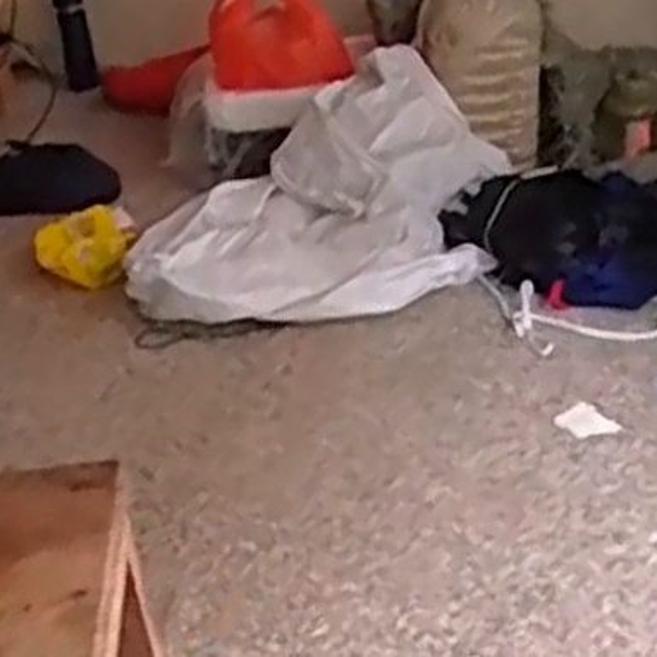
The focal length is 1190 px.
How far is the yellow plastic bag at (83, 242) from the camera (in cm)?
177.3
